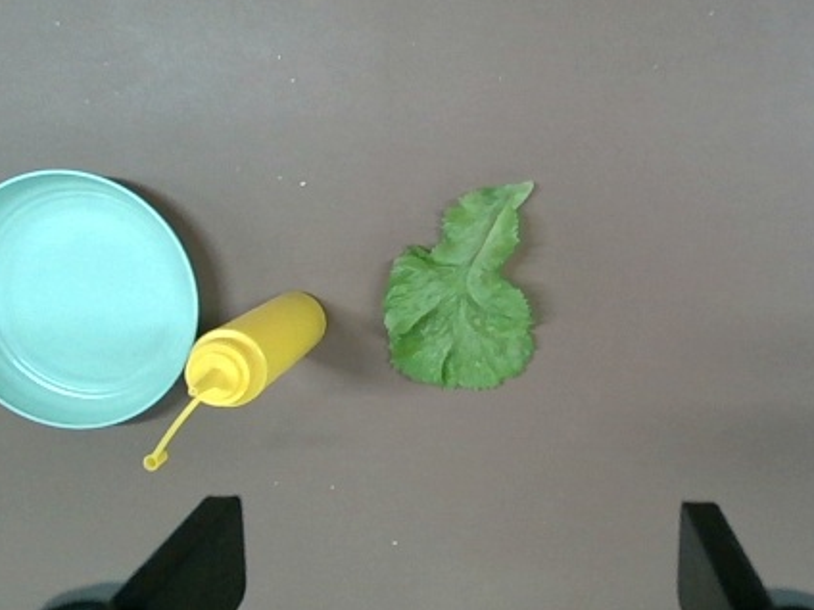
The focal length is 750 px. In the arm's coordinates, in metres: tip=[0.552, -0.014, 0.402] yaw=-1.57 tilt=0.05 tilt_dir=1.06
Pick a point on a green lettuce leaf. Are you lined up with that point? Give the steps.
Green lettuce leaf: at (461, 298)
Where the gripper would land: (520, 277)
Offset right in the image ≈ -0.043 m
Offset up in the image ≈ -0.013 m
Image right, in the arm's axes = (cos(yaw), sin(yaw)) = (cos(-1.57), sin(-1.57)) = (0.001, -1.000)
Image up, in the arm's axes = (-sin(yaw), cos(yaw)) = (1.000, 0.001)
Move = offset right × image right + offset up × image up = -0.043 × (0.001, -1.000) + (-0.013) × (1.000, 0.001) = (-0.013, 0.043) m
Target = tip + move = (0.552, -0.014) + (-0.013, 0.043) = (0.539, 0.029) m
Length of the move = √((-0.013)² + 0.043²) = 0.045 m
Lined up (within 0.02 m)? 0.045 ≥ 0.02, so no
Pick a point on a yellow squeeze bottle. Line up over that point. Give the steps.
Yellow squeeze bottle: at (254, 346)
Where the gripper would land: (520, 277)
Offset right in the image ≈ -0.153 m
Offset up in the image ≈ -0.022 m
Image right, in the arm's axes = (cos(yaw), sin(yaw)) = (cos(-1.57), sin(-1.57)) = (0.001, -1.000)
Image up, in the arm's axes = (-sin(yaw), cos(yaw)) = (1.000, 0.001)
Move = offset right × image right + offset up × image up = -0.153 × (0.001, -1.000) + (-0.022) × (1.000, 0.001) = (-0.022, 0.153) m
Target = tip + move = (0.552, -0.014) + (-0.022, 0.153) = (0.530, 0.139) m
Length of the move = √((-0.022)² + 0.153²) = 0.155 m
Already lined up (within 0.02 m)? 0.155 ≥ 0.02, so no
